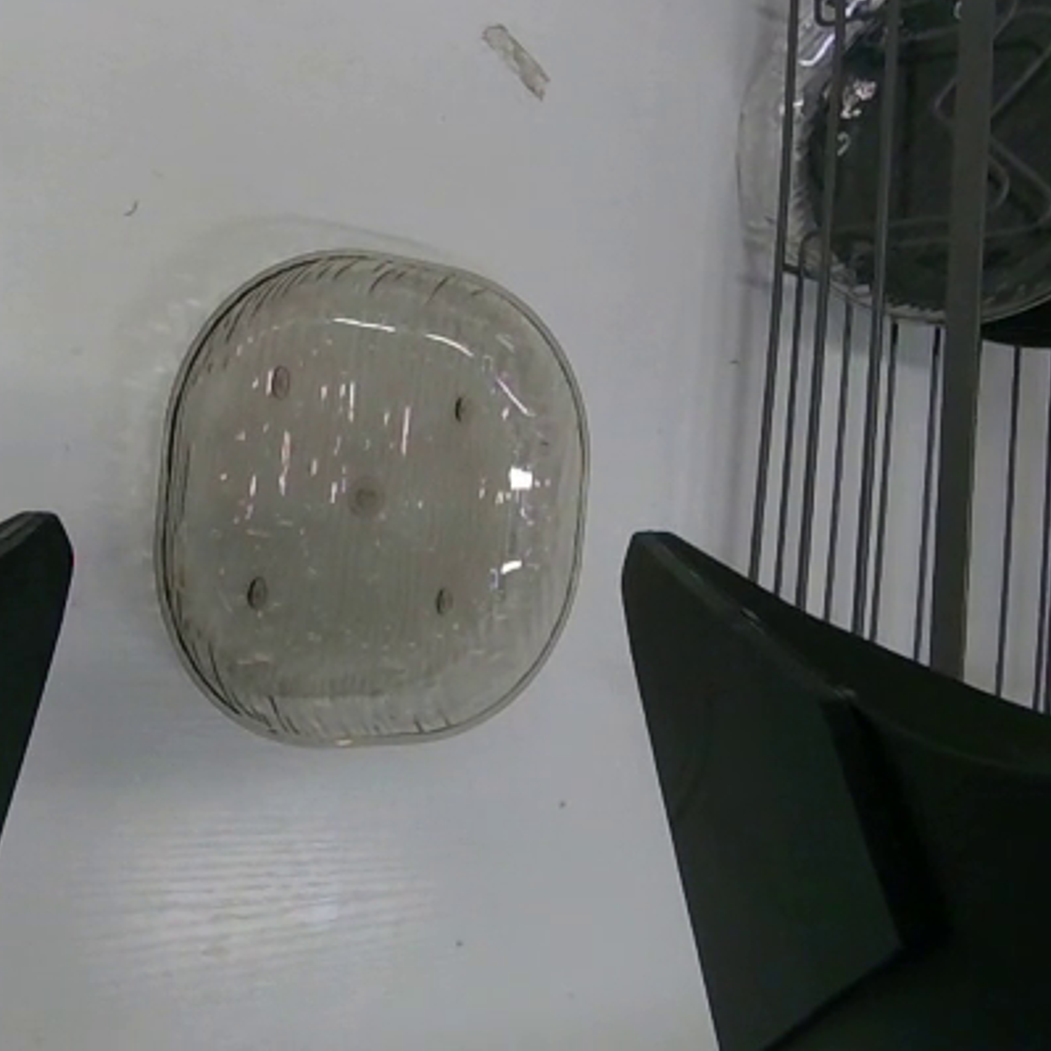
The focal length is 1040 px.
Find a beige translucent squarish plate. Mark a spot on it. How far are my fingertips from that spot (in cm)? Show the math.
Where the fingertips would meet: pixel (339, 544), depth: about 14.9 cm
Beige translucent squarish plate: pixel (372, 496), depth: about 32.3 cm
Forward = object depth - fingertip depth = 32.3 - 14.9 = 17.4 cm
Right of the fingertips: about 0.3 cm
Down from the fingertips: about 0.5 cm
Total distance = sqrt(forward^2 + right^2 + down^2) = sqrt(17.4^2 + 0.3^2 + 0.5^2) = 17.4 cm
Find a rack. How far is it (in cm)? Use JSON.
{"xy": [999, 512], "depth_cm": 48.6}
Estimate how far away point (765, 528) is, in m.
0.410
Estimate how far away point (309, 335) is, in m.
0.312
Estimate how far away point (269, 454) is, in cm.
30.5
